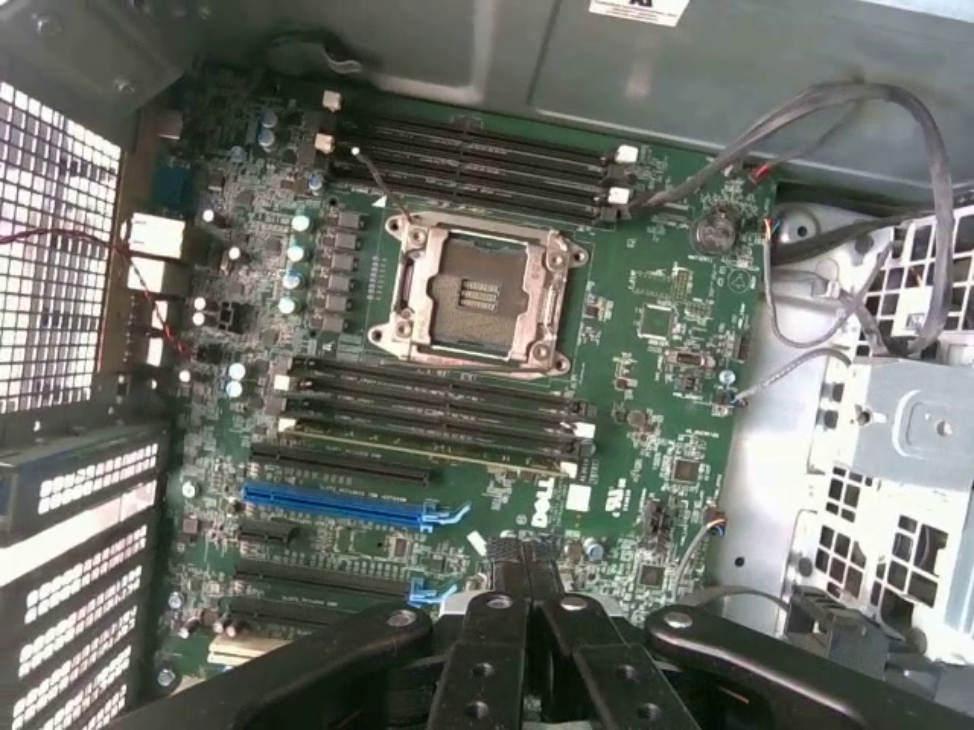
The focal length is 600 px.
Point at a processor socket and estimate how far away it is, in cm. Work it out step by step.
Location: (478, 297)
Edges: (396, 283), (560, 309)
Size in pixels = sqrt((560 - 396)^2 + (309 - 283)^2) = 166 px
Real size: about 8.4 cm
Distance = focal length * real size / size in pixels = 600 * 8.4 / 166 = 30.4 cm
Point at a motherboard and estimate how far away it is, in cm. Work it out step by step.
Location: (448, 356)
Edges: (177, 368), (728, 450)
Size in pixels = sqrt((728 - 177)^2 + (450 - 368)^2) = 557 px
Real size: about 28.9 cm
Distance = focal length * real size / size in pixels = 600 * 28.9 / 557 = 31.1 cm
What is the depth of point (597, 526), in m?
0.317
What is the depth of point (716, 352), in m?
0.315
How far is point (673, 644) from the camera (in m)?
0.095
